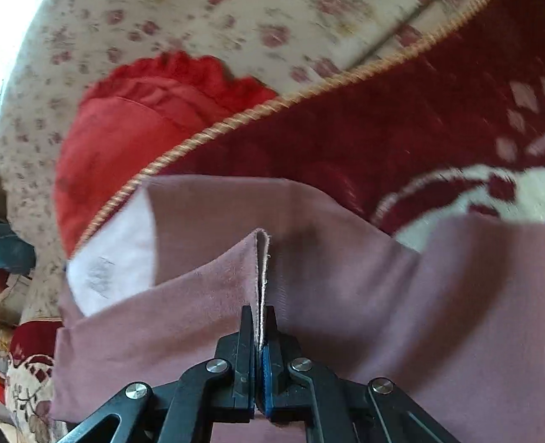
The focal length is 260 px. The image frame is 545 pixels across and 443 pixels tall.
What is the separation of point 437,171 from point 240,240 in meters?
0.131

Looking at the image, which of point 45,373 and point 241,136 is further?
point 45,373

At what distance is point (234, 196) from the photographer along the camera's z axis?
5.79 inches

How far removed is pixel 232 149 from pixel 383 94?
115 mm

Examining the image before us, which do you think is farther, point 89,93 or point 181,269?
point 89,93

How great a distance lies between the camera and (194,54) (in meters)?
0.223

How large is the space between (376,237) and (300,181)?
0.190ft

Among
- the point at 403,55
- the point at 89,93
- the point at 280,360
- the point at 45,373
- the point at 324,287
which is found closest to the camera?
the point at 280,360

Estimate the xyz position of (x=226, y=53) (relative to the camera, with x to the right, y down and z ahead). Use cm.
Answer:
(-4.0, -16.5, 21.1)

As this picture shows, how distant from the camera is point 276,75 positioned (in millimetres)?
205

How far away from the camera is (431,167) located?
5.51 inches

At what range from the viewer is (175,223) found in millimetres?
151

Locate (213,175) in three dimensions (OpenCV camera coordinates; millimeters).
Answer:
(-38, -30, 162)

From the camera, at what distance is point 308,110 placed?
0.165 metres

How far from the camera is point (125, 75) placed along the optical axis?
226 millimetres

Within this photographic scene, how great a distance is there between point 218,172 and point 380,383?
0.477ft

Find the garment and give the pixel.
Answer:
(437, 307)

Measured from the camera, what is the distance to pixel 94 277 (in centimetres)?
18.5
